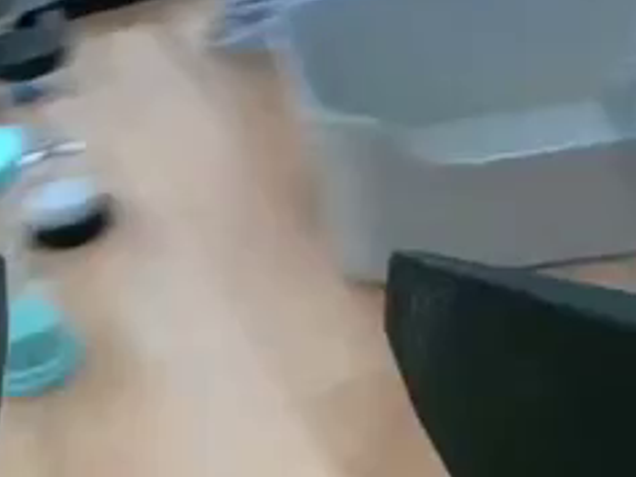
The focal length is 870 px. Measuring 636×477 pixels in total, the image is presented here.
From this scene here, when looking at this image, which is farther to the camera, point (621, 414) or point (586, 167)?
point (586, 167)

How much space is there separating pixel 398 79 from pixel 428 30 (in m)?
0.028

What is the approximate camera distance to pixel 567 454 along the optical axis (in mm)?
81

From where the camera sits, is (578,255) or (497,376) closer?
(497,376)

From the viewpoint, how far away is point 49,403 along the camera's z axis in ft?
1.075

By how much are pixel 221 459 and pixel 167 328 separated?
0.244ft

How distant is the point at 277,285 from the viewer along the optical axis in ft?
1.247

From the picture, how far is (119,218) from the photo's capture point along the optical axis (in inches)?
17.13

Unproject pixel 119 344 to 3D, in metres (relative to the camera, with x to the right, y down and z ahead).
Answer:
(-0.081, 0.043, 0.354)

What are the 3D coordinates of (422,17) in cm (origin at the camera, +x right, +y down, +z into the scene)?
(5.0, -11.0, 44.4)

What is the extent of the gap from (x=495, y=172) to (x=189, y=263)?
0.454 feet

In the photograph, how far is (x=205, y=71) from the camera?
0.579m

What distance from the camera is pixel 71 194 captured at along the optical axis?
0.414 m

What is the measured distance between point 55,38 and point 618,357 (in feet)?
1.715

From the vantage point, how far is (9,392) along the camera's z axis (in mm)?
331

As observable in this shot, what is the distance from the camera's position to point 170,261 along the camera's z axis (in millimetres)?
400

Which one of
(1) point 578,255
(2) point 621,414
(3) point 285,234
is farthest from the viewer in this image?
(3) point 285,234

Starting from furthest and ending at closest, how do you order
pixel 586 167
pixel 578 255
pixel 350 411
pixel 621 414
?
1. pixel 578 255
2. pixel 586 167
3. pixel 350 411
4. pixel 621 414

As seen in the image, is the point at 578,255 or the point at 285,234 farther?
the point at 285,234

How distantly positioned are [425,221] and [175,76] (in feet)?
0.917

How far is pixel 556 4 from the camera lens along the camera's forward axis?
1.481ft

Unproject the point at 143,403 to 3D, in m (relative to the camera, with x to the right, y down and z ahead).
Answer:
(-0.065, 0.061, 0.326)
